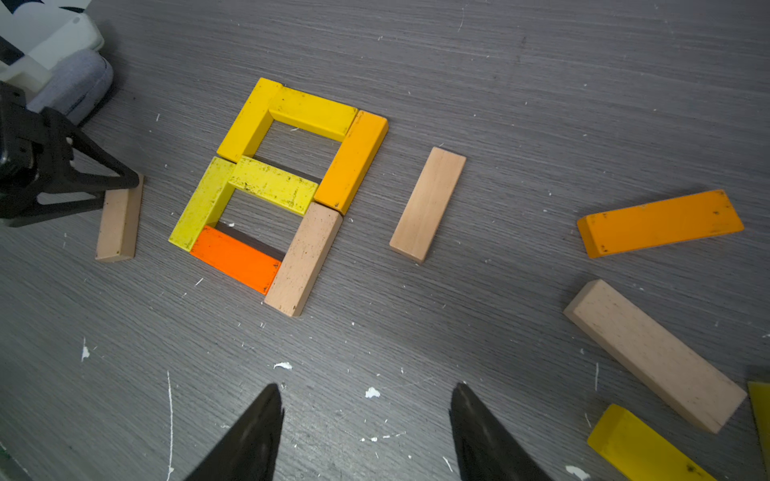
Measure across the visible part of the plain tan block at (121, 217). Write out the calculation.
True span: about 3.6 cm
Edges: (102, 215), (138, 219)
Span in the image = sqrt((138 - 102)^2 + (219 - 215)^2) = 36 px
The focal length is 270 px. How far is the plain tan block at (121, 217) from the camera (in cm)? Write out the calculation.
Distance = focal length * true span / span in the image = 270 * 3.6 / 36 = 27.0 cm
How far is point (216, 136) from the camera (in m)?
0.303
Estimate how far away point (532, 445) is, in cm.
17.5
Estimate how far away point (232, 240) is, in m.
0.246
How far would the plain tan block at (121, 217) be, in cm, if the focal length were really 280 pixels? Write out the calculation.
Distance = focal length * true span / span in the image = 280 * 3.6 / 36 = 28.0 cm
